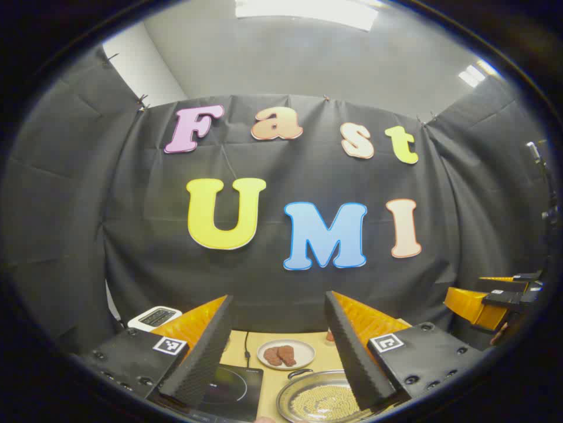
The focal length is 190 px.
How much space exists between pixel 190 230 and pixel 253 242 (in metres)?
0.277

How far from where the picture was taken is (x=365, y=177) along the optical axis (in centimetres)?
83.8

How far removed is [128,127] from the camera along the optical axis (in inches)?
32.19

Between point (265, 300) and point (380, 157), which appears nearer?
point (265, 300)

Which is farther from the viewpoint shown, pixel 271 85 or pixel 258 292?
pixel 271 85

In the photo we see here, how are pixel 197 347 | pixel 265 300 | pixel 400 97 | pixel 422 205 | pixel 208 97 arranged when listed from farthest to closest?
pixel 400 97
pixel 208 97
pixel 422 205
pixel 265 300
pixel 197 347

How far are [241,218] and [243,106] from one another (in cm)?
78.7

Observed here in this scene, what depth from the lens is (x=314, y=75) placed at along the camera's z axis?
1.884 m

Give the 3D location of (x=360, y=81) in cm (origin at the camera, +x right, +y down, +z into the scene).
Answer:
(110.6, -201.9, 180.4)

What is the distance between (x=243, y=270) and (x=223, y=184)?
43.1cm

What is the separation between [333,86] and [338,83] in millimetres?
91

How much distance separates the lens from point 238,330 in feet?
2.220

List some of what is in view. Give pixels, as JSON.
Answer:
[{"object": "black induction cooktop", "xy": [229, 388]}, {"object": "pot", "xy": [319, 404]}, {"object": "dark loop handle", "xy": [298, 372]}, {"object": "wooden table", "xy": [275, 376]}]

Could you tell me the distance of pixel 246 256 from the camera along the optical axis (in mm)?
735

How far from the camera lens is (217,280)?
2.321 ft

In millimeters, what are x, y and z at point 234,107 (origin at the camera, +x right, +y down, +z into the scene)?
(-276, -718, 947)

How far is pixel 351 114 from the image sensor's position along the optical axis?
0.979 metres

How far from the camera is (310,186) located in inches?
32.06
